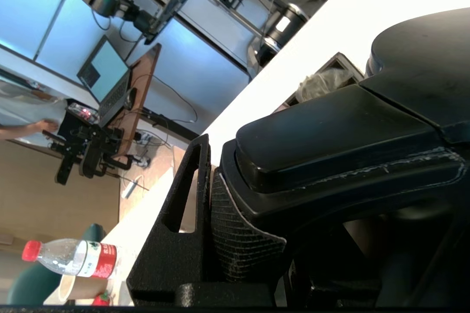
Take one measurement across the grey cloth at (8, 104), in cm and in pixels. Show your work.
Actual size ≈ 25.5 cm
Opposite edges: (6, 82), (11, 125)
Apparent size = √((11 - 6)² + (125 - 82)²) = 43 px
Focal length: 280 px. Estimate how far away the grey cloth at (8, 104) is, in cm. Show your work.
Depth = focal length · actual size / apparent size = 280 · 25.5 / 43 = 166.0 cm
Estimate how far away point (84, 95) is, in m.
1.692
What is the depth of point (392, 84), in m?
0.082
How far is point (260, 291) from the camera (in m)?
0.063
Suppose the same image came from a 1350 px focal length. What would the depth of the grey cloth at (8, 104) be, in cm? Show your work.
Depth = focal length · actual size / apparent size = 1350 · 25.5 / 43 = 800.6 cm
